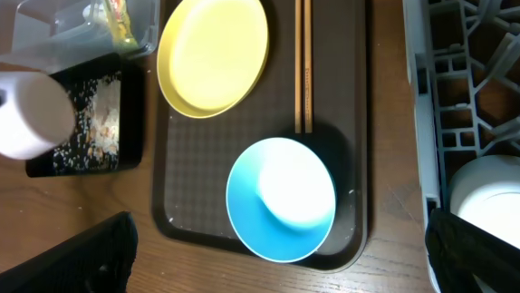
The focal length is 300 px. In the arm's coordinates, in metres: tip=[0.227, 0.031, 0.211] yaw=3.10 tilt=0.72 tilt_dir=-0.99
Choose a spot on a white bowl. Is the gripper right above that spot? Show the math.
White bowl: at (509, 207)
Going straight down, the gripper lands at: (378, 192)
Gap right in the image ≈ 0.085 m
Gap up in the image ≈ 0.002 m
Image right, in the arm's axes = (cos(yaw), sin(yaw)) = (cos(3.10), sin(3.10)) = (-0.999, 0.042)
Image up, in the arm's axes = (-sin(yaw), cos(yaw)) = (-0.042, -0.999)
Move = gap right · image right + gap up · image up = 0.085 · (-0.999, 0.042) + 0.002 · (-0.042, -0.999) = (-0.085, 0.002) m
New position = tip + move = (0.227, 0.031) + (-0.085, 0.002) = (0.142, 0.033) m
Distance to move = √((-0.085)² + 0.002²) = 0.085 m
Lined up (within 0.02 m)? 0.085 ≥ 0.02, so no
